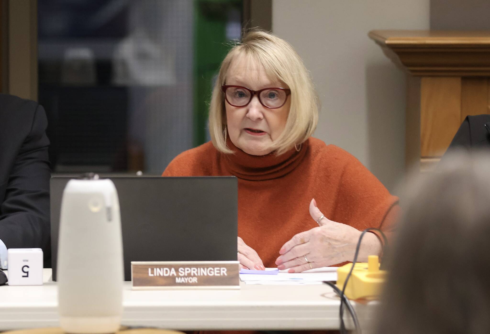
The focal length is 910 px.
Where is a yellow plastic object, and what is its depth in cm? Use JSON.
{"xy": [362, 279], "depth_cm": 154.3}
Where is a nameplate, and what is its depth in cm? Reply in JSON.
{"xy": [185, 274], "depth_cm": 165.7}
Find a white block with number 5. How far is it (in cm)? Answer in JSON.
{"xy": [25, 266], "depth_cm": 172.4}
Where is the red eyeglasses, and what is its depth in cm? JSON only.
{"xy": [262, 94], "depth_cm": 219.8}
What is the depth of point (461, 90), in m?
2.88
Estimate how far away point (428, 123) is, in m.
2.89
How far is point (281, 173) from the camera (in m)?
2.29
